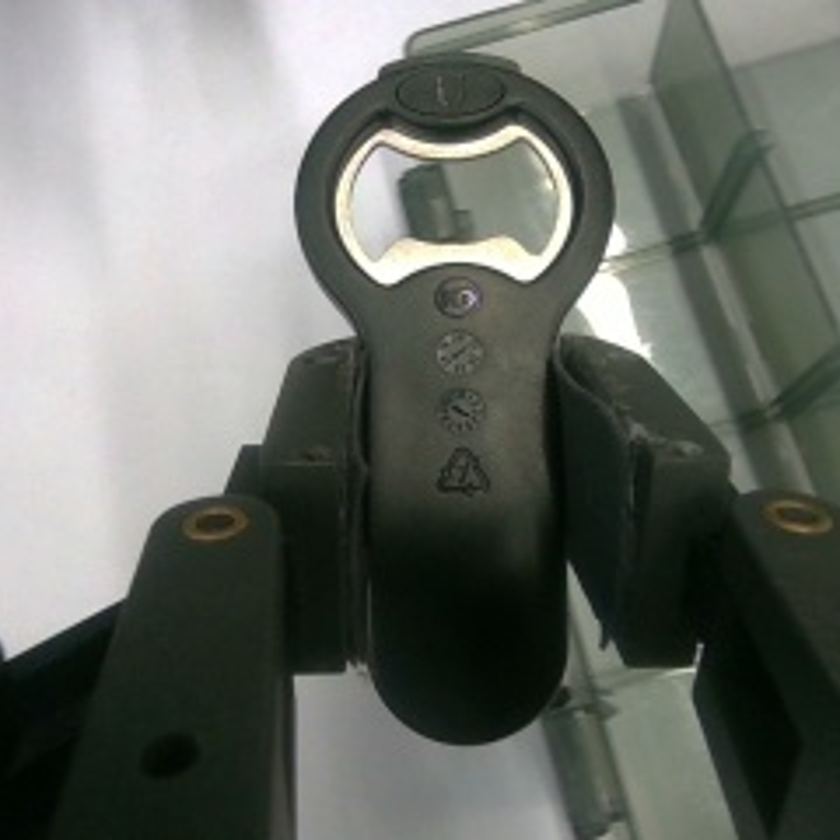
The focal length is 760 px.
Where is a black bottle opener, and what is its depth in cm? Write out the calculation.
Location: (453, 306)
Edge pixels: (453, 57), (453, 740)
Apparent size = 740 - 57 = 683 px
Physical size ≈ 8.6 cm
Depth = focal length * physical size / apparent size = 760 * 8.6 / 683 = 9.6 cm
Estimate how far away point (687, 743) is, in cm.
16.3
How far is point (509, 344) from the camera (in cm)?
9.0
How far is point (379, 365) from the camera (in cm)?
9.1
